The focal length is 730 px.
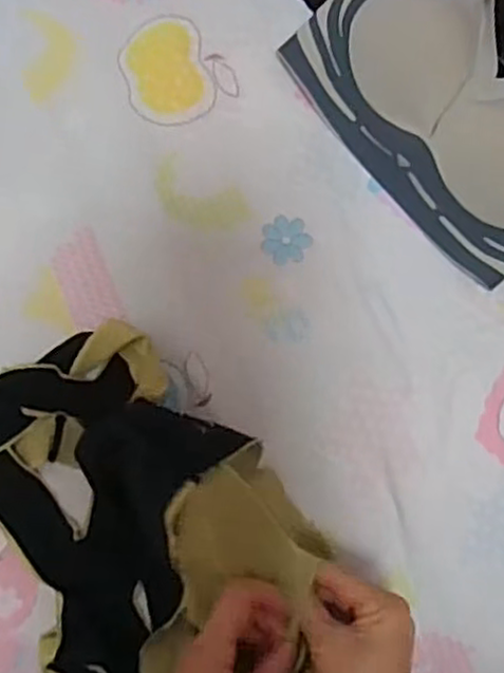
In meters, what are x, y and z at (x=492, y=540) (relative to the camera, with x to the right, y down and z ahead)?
(0.178, 0.146, 0.555)

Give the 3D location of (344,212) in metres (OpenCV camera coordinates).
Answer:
(0.073, -0.098, 0.555)

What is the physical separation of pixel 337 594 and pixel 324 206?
271mm

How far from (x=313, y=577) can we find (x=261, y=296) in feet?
0.652

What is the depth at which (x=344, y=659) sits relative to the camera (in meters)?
0.443

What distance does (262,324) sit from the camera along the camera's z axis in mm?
557

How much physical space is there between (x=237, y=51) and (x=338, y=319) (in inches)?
9.12

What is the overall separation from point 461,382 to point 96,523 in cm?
28.7

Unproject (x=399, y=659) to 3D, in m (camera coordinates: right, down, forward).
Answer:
(0.086, 0.182, 0.447)

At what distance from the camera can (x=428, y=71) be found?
52.3 cm

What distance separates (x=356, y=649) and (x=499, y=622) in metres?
0.164

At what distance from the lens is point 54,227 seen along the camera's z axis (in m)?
0.560

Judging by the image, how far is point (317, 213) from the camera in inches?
21.91

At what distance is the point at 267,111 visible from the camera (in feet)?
1.838

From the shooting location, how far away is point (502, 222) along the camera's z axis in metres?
0.546

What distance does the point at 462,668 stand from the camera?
553 millimetres

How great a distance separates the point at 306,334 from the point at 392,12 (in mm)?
257

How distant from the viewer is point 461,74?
1.709 feet
